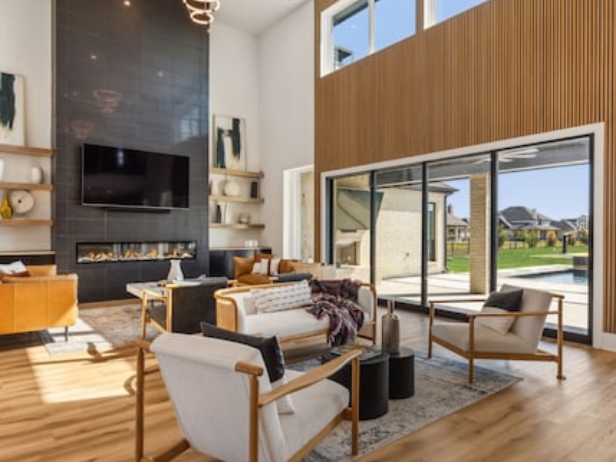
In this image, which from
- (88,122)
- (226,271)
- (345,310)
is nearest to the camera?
(345,310)

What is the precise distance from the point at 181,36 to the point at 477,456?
8976 mm

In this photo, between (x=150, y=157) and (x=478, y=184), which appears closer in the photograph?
(x=478, y=184)

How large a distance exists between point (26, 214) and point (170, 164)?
257 cm

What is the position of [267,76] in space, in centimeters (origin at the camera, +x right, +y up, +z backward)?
(-92, 356, -1025)

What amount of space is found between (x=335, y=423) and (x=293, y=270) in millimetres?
4654

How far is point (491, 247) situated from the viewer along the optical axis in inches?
233

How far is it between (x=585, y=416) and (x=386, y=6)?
6.99 metres

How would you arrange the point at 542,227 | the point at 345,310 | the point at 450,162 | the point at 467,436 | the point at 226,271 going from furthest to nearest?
the point at 226,271
the point at 450,162
the point at 542,227
the point at 345,310
the point at 467,436

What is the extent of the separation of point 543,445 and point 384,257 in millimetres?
5282

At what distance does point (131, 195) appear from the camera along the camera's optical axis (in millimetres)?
8215

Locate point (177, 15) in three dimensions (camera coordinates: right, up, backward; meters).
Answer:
(-2.58, 4.28, -8.86)

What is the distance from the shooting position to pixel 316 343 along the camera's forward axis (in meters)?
4.56

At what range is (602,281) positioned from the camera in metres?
4.79

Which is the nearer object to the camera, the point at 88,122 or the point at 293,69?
the point at 88,122

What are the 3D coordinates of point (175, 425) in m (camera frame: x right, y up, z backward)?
(-0.87, -1.29, -2.93)

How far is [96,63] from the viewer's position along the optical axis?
7.92m

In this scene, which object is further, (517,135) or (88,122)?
(88,122)

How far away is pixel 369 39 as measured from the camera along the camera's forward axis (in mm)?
7924

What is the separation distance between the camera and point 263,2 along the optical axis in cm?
912

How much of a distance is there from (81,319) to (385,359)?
5.11 meters

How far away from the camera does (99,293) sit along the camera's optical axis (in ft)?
25.9

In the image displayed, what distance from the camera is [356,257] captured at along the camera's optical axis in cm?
829
